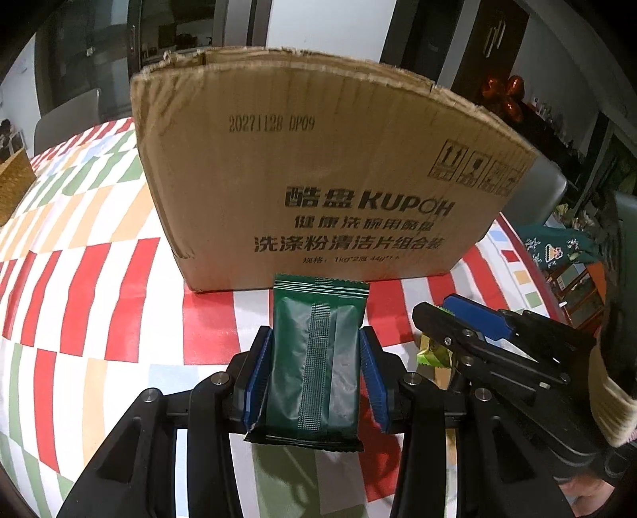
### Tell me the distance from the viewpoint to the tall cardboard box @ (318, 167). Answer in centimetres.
10.0

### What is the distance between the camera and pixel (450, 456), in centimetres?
12.3

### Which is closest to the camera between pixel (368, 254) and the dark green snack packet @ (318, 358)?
dark green snack packet @ (318, 358)

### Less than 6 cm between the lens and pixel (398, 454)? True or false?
False

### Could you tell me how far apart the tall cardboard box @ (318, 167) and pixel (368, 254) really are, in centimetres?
7.9

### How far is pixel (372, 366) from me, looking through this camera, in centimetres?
8.6

